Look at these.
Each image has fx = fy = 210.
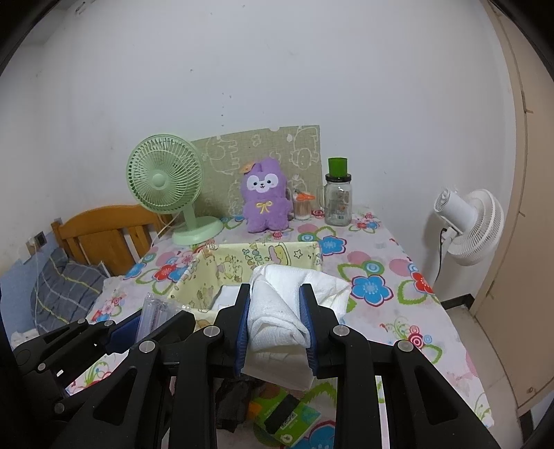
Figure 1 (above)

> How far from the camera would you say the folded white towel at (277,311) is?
About 3.5 inches.
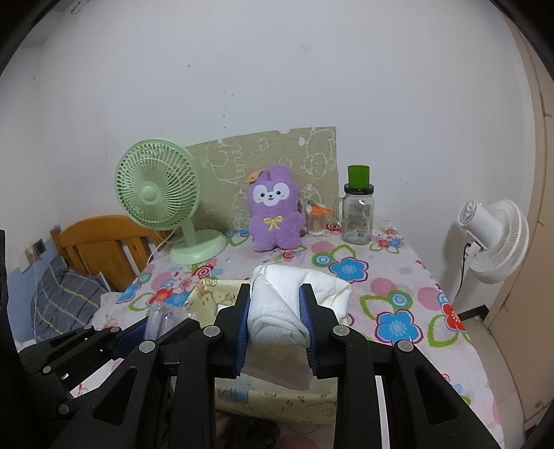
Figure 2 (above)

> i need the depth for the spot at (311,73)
About 17.2 inches.
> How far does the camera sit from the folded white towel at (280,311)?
About 3.6 inches.
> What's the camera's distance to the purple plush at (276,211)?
About 19.8 inches.
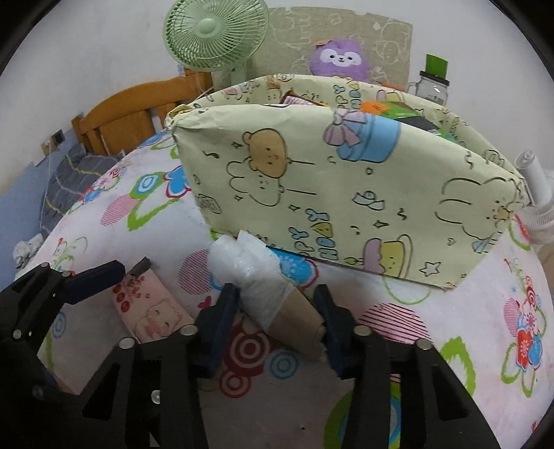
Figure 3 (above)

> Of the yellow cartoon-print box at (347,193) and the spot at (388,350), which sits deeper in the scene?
The yellow cartoon-print box at (347,193).
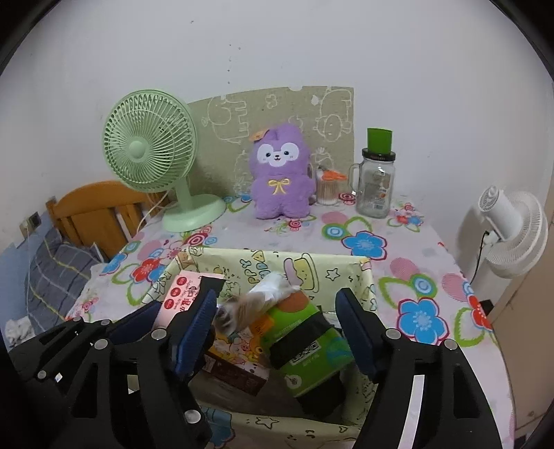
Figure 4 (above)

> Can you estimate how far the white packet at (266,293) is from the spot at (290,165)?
About 13.1 inches.
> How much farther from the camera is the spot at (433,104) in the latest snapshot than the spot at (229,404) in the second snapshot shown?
8.3 inches.
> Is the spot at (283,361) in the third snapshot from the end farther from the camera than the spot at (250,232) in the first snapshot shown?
No.
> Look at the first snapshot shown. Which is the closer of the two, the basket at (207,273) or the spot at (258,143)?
The basket at (207,273).
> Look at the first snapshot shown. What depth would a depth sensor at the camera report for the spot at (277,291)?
About 4.6 inches.
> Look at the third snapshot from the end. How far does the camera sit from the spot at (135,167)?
About 14.3 inches.
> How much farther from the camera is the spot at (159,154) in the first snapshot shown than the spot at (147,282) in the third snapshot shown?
11.9 inches.
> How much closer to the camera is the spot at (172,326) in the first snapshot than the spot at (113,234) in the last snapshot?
23.4 inches.
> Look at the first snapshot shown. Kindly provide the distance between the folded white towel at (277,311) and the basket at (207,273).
About 11.2 inches.
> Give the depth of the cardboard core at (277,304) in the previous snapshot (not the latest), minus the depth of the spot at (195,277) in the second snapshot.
-14.1 inches.
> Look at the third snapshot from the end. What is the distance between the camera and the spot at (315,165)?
About 22.0 inches.
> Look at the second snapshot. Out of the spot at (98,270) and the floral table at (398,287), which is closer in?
The floral table at (398,287).
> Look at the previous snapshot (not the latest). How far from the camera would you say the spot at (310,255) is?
About 5.3 inches.
